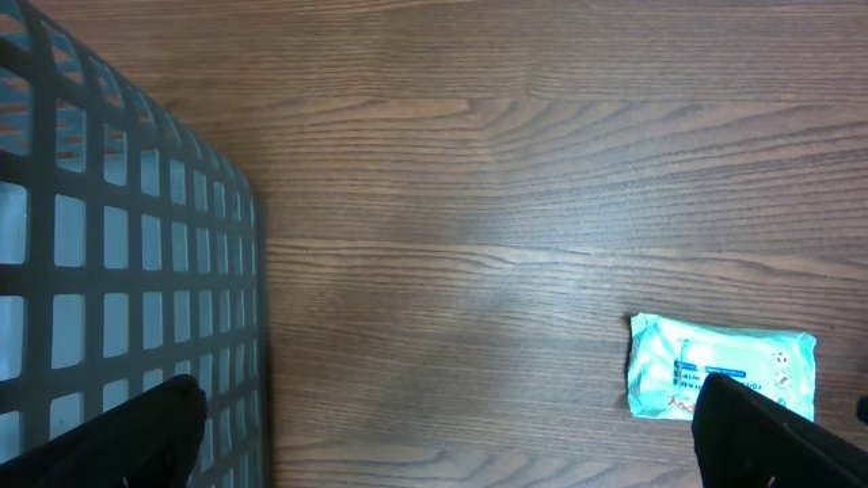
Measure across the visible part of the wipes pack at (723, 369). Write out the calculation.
Real size: about 12.5 cm
Edge pixels: (630, 365), (814, 374)
Size in pixels = sqrt((814 - 630)^2 + (374 - 365)^2) = 184 px
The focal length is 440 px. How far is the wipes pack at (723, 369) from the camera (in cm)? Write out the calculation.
Depth = focal length * real size / size in pixels = 440 * 12.5 / 184 = 29.9 cm
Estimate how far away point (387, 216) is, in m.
0.367
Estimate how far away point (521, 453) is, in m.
0.341
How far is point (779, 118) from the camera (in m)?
0.344
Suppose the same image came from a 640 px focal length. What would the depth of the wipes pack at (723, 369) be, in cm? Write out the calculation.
Depth = focal length * real size / size in pixels = 640 * 12.5 / 184 = 43.5 cm
